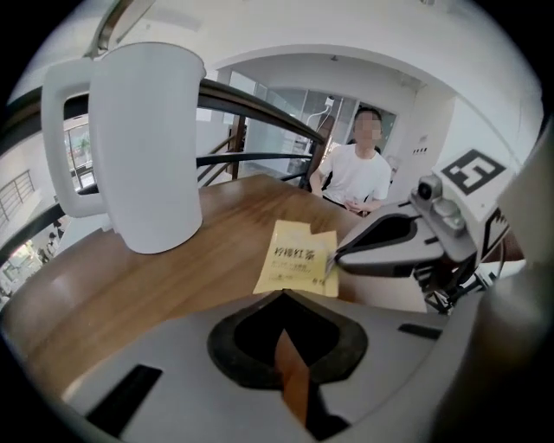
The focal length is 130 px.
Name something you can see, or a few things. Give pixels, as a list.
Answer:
- tea bag (296, 259)

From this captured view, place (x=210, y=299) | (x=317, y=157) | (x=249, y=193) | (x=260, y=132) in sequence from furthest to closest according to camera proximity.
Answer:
(x=260, y=132) > (x=317, y=157) > (x=249, y=193) > (x=210, y=299)

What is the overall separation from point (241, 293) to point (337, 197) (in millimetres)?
968

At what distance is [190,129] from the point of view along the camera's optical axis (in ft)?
0.402

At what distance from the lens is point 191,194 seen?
16.4cm

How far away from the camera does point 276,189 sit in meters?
0.412

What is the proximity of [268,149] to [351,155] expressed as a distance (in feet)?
11.620

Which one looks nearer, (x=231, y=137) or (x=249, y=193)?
(x=249, y=193)

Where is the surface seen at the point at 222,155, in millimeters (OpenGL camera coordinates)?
(-206, 245, -414)

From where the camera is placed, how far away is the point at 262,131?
11.593ft

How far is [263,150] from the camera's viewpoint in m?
3.710

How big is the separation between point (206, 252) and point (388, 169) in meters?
1.026

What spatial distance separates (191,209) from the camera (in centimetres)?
17.0

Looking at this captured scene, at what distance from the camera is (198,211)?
193mm

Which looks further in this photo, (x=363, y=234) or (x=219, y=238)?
(x=219, y=238)

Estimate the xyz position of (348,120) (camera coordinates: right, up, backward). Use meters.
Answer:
(1.675, 2.512, -2.462)

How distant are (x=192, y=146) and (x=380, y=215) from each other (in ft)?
0.827

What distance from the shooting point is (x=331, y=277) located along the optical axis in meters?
0.124
